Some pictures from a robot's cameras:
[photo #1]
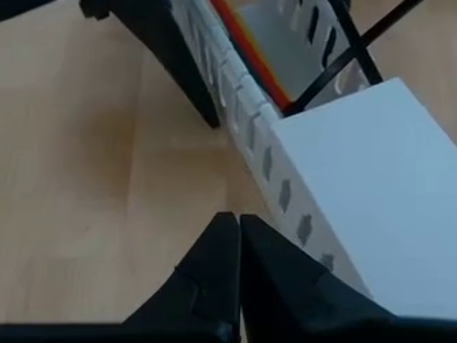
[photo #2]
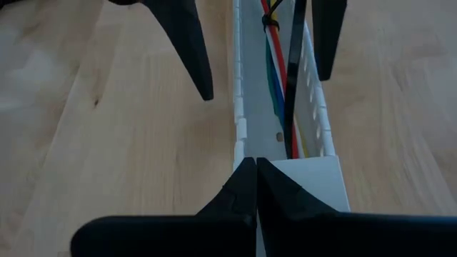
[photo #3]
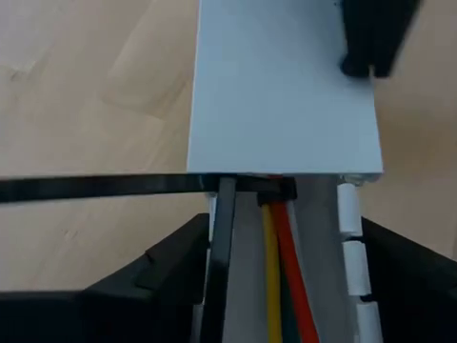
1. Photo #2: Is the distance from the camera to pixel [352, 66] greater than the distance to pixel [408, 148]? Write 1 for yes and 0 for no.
1
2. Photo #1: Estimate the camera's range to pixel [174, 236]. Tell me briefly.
18.6 cm, roughly.
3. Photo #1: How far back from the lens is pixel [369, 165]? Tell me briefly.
It's 13.8 cm away.
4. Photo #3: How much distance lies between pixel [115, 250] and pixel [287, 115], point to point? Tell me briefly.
Just about 9.2 cm.
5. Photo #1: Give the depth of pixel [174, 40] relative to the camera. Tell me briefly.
About 18.0 cm from the camera.
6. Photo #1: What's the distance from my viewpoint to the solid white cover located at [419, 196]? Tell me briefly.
13.2 cm, roughly.
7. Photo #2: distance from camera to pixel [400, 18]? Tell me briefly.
Pixel [400, 18] sits about 20.5 cm away.
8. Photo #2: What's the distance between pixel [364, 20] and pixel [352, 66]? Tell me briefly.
The distance is about 5.8 cm.
